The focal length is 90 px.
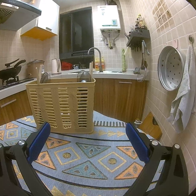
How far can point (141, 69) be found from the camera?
0.895 m

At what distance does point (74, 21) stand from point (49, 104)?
6.414 feet

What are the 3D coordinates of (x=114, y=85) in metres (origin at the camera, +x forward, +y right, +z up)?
(1.015, 0.181, 0.142)

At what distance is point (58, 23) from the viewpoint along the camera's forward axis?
1.130m

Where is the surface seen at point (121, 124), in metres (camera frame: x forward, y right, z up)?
(0.300, 0.079, -0.088)

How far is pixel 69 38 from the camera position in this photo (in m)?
1.493

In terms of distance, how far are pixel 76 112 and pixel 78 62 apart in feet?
5.221

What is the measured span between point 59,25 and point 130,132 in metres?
2.230

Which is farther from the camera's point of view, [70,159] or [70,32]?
[70,32]

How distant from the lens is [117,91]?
1.032 m

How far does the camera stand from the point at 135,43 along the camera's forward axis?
966 mm

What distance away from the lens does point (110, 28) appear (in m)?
1.163

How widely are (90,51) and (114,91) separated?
92.5 cm

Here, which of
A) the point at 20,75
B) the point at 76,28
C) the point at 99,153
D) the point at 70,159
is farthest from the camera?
the point at 76,28

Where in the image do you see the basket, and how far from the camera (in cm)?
(62, 105), 21.5 cm

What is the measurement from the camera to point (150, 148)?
0.203 feet

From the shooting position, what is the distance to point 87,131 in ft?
0.831

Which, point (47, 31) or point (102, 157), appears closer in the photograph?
point (102, 157)
